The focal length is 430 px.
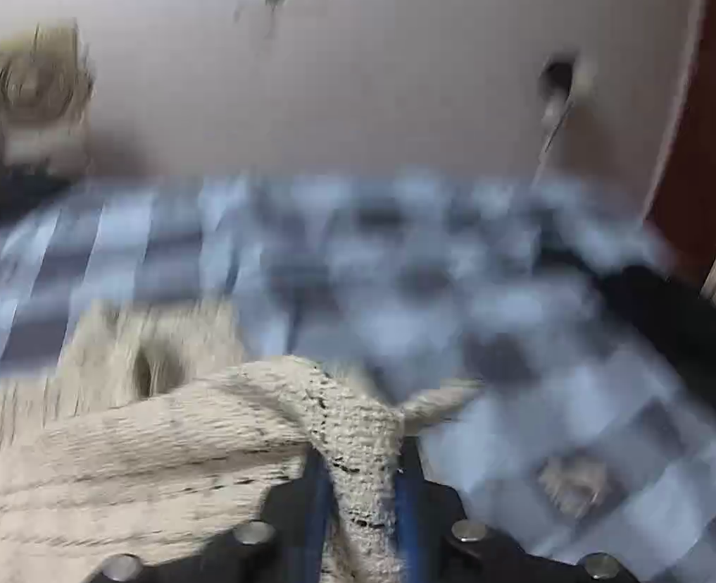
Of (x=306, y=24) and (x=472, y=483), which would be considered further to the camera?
(x=306, y=24)

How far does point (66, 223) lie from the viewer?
0.527m

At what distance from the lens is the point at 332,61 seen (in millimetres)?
1562

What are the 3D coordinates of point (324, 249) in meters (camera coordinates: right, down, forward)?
(-0.043, -0.055, 0.567)

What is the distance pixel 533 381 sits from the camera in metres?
0.420

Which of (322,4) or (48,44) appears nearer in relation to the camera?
(48,44)

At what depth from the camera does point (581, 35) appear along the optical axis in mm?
1625

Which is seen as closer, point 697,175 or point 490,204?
point 490,204

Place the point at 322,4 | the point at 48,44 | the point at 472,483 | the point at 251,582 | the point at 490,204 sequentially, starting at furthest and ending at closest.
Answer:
the point at 322,4 > the point at 48,44 > the point at 490,204 > the point at 472,483 > the point at 251,582

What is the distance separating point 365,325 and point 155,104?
1.490 m

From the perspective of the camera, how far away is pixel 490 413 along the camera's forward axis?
376mm

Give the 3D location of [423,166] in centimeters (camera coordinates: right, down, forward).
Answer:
(29.0, -56.7, 187.6)

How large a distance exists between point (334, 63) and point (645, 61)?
169.4 cm

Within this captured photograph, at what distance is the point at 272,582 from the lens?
0.205 feet

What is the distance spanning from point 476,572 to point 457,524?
1.2 centimetres

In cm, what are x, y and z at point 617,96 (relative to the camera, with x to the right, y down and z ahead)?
(134.7, -106.9, 182.3)

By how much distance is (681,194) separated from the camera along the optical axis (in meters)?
1.923

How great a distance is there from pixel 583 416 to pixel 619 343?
169 mm

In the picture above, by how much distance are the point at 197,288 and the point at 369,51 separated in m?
1.488

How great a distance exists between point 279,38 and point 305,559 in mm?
1773

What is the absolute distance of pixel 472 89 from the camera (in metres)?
1.719

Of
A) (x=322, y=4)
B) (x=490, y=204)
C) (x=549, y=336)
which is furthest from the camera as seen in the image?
(x=322, y=4)

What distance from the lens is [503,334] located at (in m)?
0.478
